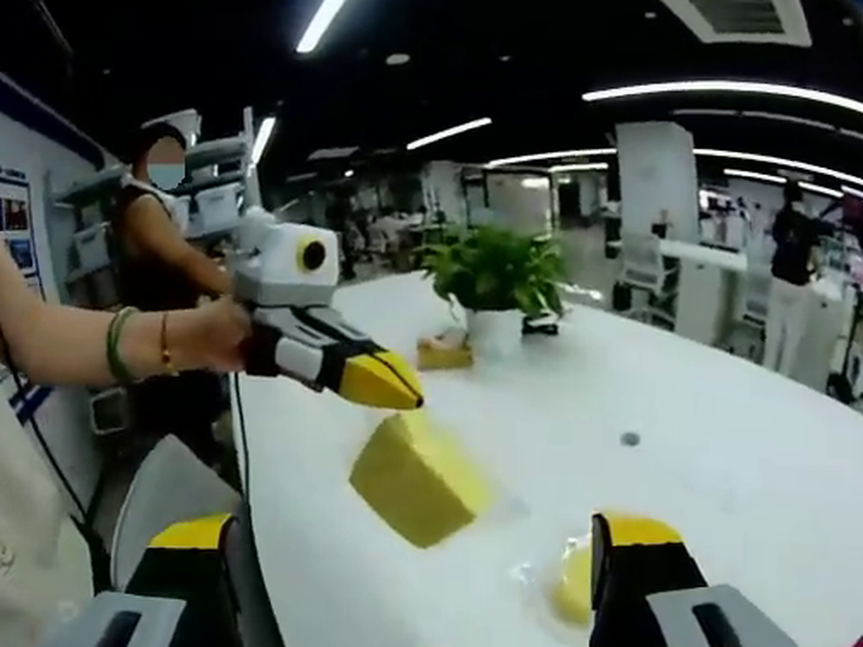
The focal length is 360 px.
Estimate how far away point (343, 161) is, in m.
5.365
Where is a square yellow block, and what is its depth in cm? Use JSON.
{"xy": [415, 476], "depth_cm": 22.5}
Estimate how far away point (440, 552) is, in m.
0.408
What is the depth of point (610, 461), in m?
0.505
